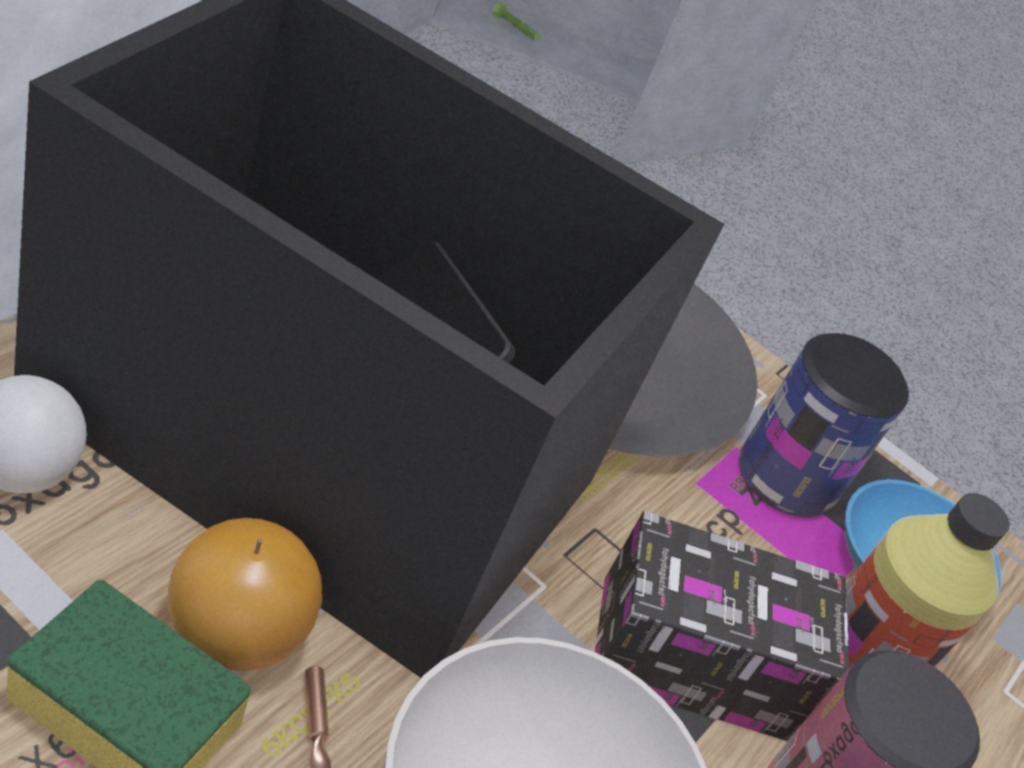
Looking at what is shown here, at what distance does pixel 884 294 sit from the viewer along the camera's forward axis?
268.5 centimetres

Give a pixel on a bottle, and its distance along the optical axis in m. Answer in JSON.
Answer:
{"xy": [926, 582], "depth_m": 0.737}

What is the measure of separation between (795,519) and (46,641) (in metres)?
0.491

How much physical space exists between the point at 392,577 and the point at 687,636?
163 mm

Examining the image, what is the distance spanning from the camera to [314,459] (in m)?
0.679

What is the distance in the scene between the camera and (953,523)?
0.731 meters

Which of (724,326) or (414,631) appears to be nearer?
(414,631)

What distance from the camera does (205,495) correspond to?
742 millimetres

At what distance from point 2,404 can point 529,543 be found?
294mm

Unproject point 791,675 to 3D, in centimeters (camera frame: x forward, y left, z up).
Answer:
(73.2, -15.3, -15.9)

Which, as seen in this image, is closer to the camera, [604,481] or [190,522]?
[190,522]

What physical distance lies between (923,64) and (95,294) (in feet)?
10.370

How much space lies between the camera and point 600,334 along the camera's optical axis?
0.630m

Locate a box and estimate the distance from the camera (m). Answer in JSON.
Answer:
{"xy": [724, 626], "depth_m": 0.729}

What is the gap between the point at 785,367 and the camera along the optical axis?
3.332 feet

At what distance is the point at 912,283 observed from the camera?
2743mm

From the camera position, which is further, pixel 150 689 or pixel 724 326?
pixel 724 326

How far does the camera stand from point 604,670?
0.693 meters

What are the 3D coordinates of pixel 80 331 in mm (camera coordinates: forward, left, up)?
(720, 232, 28)
